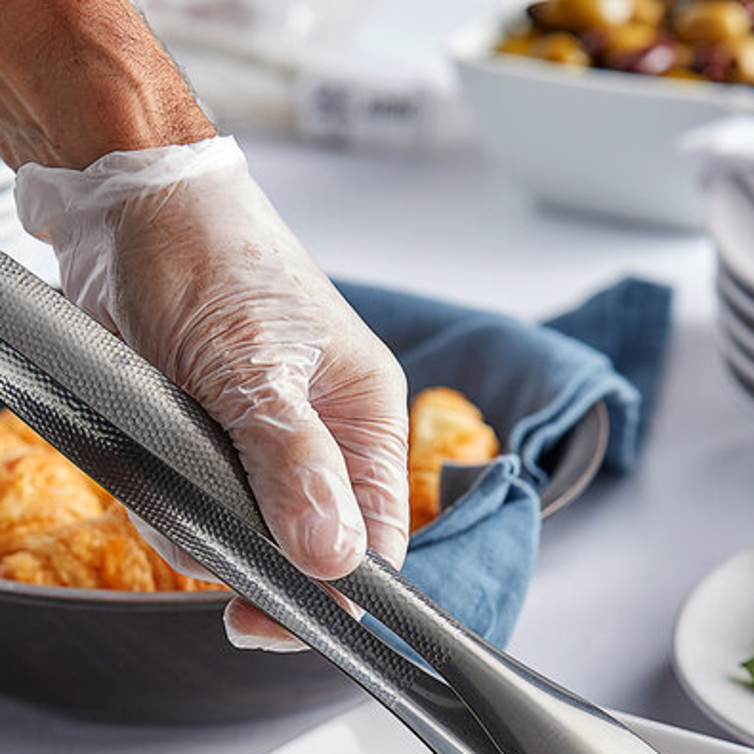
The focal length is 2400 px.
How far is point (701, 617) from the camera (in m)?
0.783
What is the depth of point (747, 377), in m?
0.954
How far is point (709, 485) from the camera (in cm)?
94.8
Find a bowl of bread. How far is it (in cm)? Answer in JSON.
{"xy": [102, 577], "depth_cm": 74.9}
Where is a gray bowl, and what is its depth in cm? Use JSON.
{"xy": [153, 632], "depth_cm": 70.2}
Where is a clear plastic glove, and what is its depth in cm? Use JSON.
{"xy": [241, 344], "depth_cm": 66.0}
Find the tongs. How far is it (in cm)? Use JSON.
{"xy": [228, 535], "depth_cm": 63.1}
